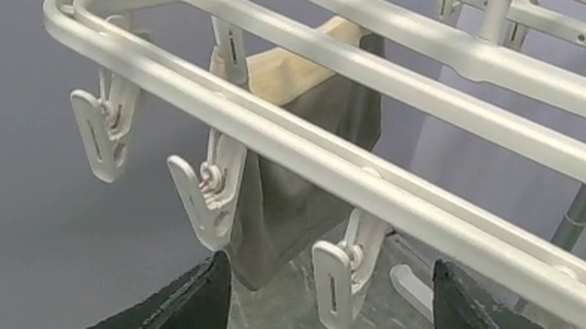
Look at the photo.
Query: How far off is the small white clip at x=105, y=115 from the hand's fingertips?
(a) 28.3 centimetres
(b) 16.8 centimetres
Result: b
